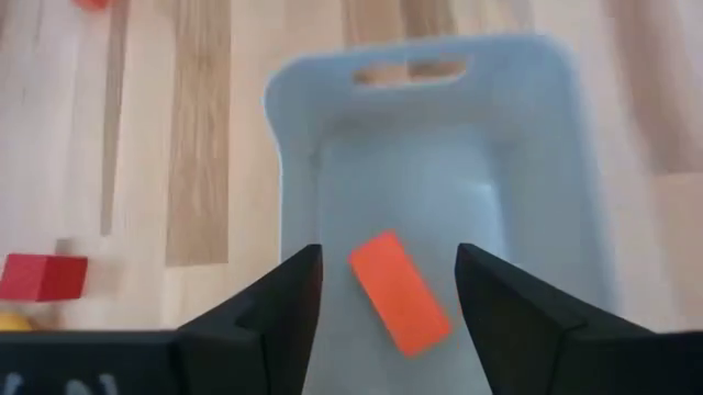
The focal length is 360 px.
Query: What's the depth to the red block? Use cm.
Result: Roughly 17.6 cm.
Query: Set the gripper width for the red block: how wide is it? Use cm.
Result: It measures about 2.8 cm.
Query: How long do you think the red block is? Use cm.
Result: 5.8 cm or so.
